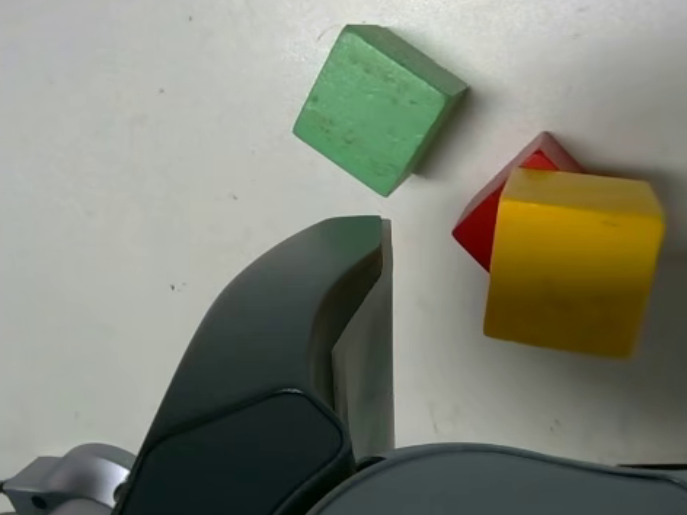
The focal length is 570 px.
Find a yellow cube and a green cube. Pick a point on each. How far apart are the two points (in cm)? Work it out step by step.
Yellow cube: at (572, 258), depth ~ 14.1 cm
Green cube: at (376, 105), depth ~ 18.4 cm
Offset across the image ~ 7.1 cm
Depth offset = 18.4 - 14.1 = 4.3 cm
Straight-line distance = sqrt(offset across the image**2 + depth offset**2) = sqrt(7.1**2 + 4.3**2) = 8.3 cm
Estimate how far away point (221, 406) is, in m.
0.075
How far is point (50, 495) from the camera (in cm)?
34.7
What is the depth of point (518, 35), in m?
0.195
